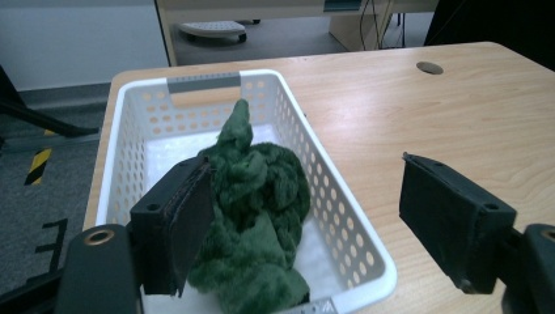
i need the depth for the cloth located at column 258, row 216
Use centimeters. 21.9
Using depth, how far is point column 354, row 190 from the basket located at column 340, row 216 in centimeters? 9.7
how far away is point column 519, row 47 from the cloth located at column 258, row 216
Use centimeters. 133.9
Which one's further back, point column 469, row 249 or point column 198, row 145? point column 198, row 145
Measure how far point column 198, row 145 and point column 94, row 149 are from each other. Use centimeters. 107.3
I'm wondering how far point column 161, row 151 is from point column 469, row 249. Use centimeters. 32.0
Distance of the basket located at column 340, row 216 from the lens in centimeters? 22.1
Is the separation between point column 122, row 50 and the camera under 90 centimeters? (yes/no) No.
